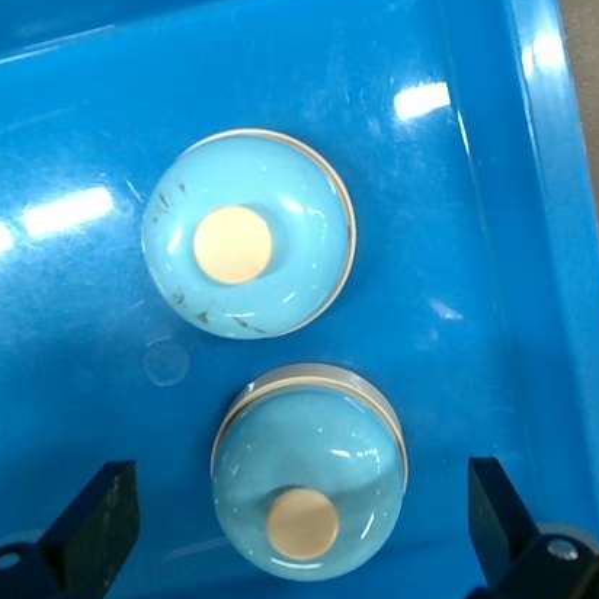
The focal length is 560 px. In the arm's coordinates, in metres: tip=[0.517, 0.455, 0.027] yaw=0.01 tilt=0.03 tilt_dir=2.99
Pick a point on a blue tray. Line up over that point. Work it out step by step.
Blue tray: at (53, 54)
Spot straight below the gripper: (302, 468)
Offset right in the picture ≈ -0.079 m
Offset up in the picture ≈ 0.125 m
Picture right, in the arm's axes = (cos(yaw), sin(yaw)) = (cos(0.01), sin(0.01)) = (1.000, 0.010)
Picture up, in the arm's axes = (-sin(yaw), cos(yaw)) = (-0.010, 1.000)
Move = offset right · picture right + offset up · picture up = -0.079 · (1.000, 0.010) + 0.125 · (-0.010, 1.000) = (-0.080, 0.124) m
Goal = tip + move = (0.517, 0.455) + (-0.080, 0.124) = (0.437, 0.579) m
Length of the move = √((-0.080)² + 0.124²) = 0.148 m
Lined up before moving (within 0.02 m)? 0.148 ≥ 0.02, so no
